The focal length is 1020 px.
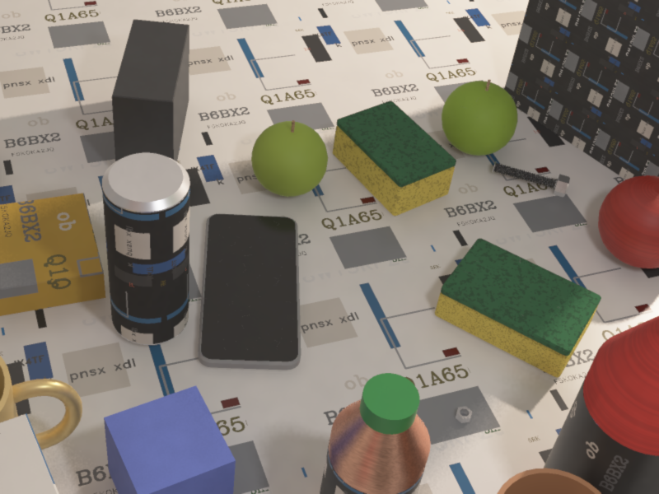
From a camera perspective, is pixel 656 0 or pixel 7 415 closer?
pixel 7 415

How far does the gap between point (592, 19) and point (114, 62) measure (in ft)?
1.373

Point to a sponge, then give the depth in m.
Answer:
(393, 157), 0.808 m

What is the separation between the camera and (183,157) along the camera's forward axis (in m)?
0.839

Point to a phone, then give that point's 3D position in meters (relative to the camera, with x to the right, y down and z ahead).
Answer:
(250, 293), at (-0.056, 0.033, 0.732)

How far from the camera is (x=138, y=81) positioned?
776 millimetres

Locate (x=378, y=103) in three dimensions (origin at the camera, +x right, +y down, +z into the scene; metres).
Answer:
(0.044, -0.130, 0.919)

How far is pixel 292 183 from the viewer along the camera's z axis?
78.8 cm

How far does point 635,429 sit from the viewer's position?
20.45 inches

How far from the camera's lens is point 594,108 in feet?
2.850

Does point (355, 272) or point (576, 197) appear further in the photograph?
point (576, 197)

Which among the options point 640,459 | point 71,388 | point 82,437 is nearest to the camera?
point 640,459

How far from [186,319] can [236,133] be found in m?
0.219

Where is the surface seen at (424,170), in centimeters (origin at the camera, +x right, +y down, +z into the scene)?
(7.5, -6.0, 80.1)

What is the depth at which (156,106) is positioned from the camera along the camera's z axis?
766mm

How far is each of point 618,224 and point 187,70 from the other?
0.371 metres

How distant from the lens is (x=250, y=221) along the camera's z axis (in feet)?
2.571

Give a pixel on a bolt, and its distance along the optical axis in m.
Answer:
[555,184], 0.848 m

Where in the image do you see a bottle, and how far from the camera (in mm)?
[378,441], 533 mm

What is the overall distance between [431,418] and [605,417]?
0.170 m

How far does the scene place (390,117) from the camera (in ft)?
2.770
